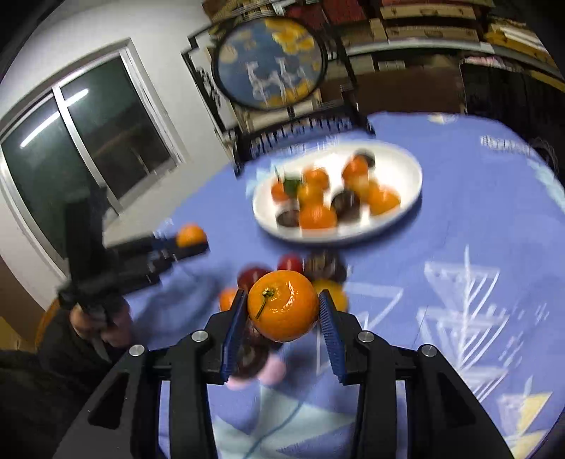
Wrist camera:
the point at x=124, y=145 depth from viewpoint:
40.4 in
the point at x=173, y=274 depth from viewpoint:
13.1 in
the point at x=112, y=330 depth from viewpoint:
6.9 in
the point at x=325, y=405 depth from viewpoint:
5.1 in
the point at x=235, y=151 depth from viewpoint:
22.2 in
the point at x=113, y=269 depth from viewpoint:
5.9 in
